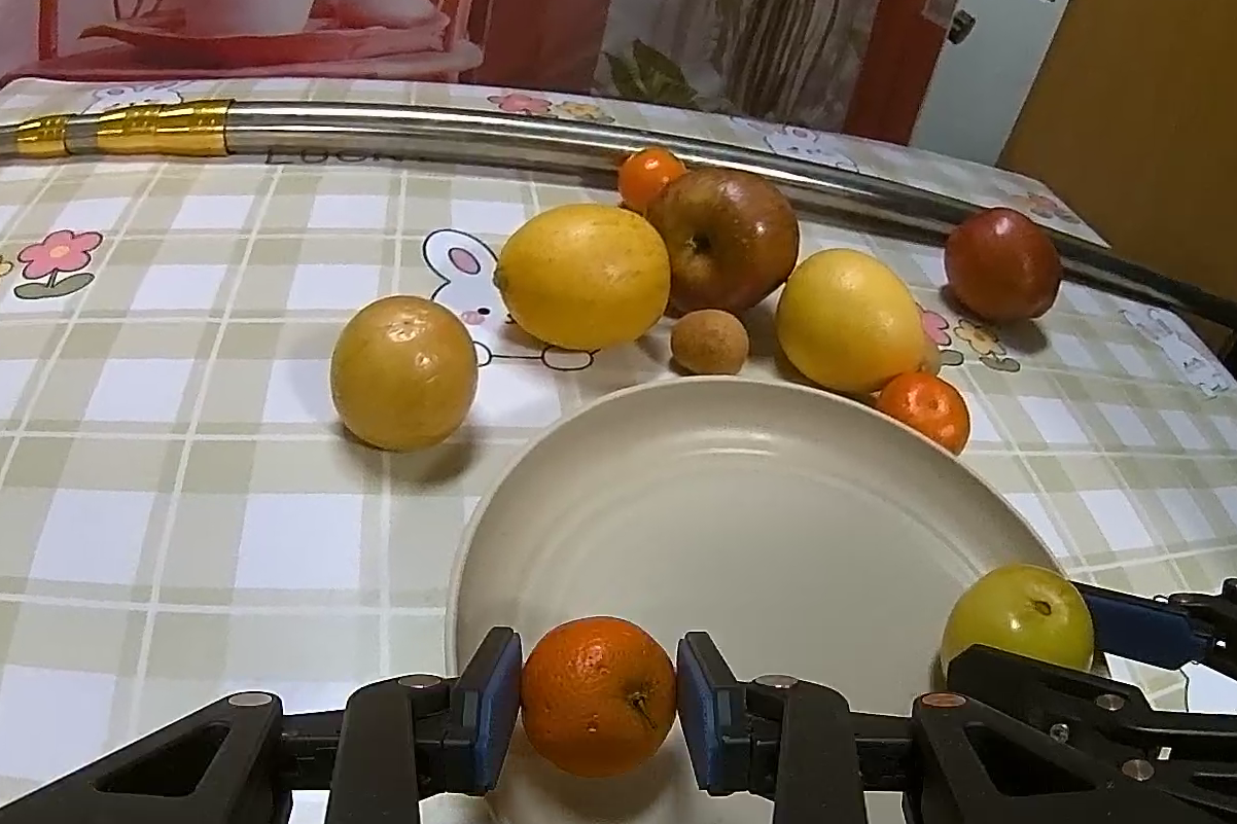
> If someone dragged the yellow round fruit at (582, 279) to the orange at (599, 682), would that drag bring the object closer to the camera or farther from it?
Closer
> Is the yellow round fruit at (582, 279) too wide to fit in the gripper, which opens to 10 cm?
No
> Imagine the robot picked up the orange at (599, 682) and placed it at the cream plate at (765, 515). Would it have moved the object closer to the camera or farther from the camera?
Farther
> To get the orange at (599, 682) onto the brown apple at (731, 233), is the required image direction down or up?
Up
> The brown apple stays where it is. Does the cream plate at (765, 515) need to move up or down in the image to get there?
Up
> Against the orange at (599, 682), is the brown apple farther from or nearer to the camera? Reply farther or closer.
Farther
